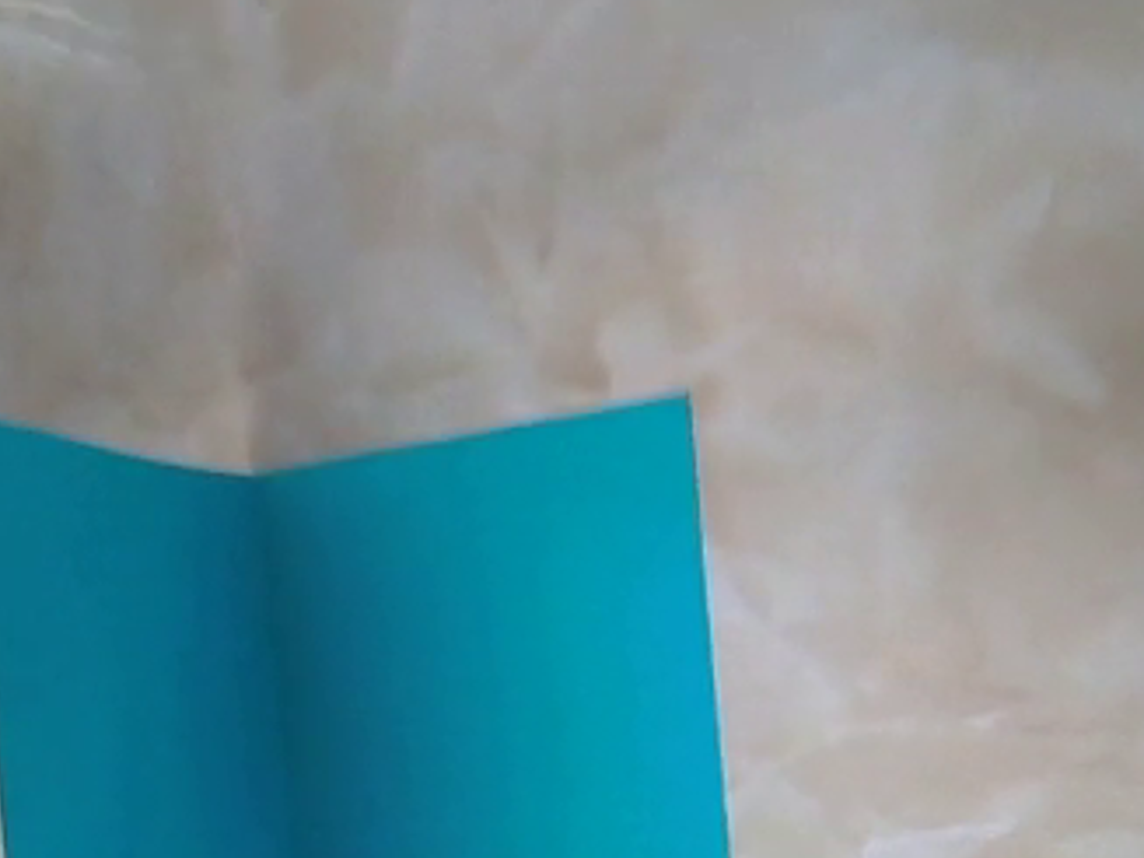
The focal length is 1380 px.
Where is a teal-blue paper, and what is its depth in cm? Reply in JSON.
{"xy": [365, 796], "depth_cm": 23.8}
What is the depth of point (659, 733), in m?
0.194
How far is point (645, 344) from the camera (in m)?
0.189
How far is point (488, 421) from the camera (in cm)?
21.0
